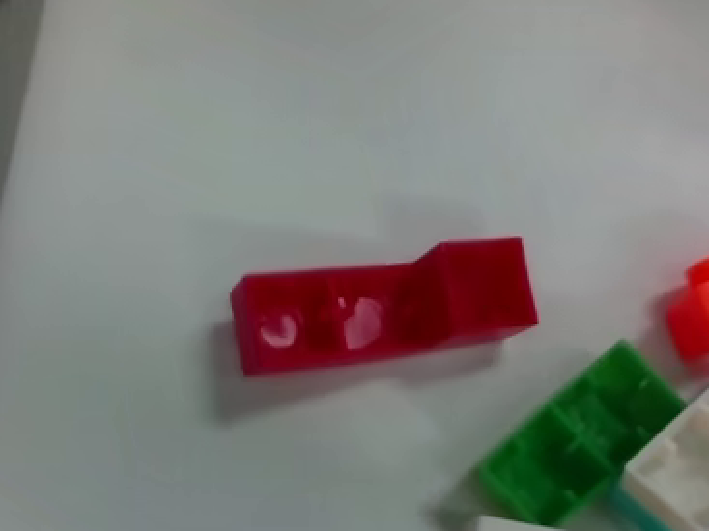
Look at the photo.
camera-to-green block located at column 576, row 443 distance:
7.6 inches.
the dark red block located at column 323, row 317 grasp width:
0.6 inches.
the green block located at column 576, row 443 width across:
0.7 inches.
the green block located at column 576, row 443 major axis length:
1.3 inches.
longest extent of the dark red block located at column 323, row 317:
1.9 inches.
